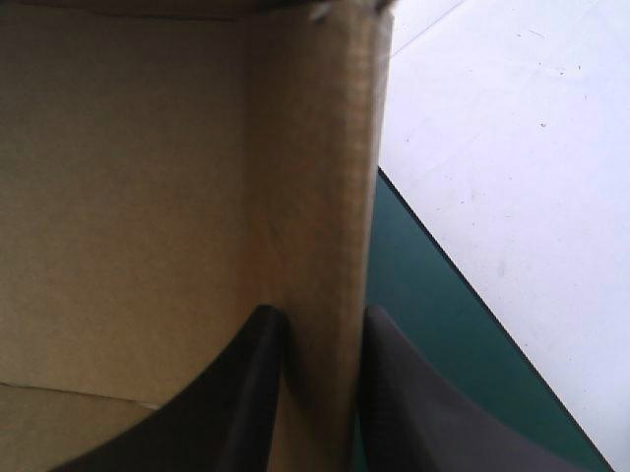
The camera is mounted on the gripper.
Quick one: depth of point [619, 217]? about 0.280 meters
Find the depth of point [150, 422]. about 0.071 meters
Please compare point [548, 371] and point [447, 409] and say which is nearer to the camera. point [447, 409]
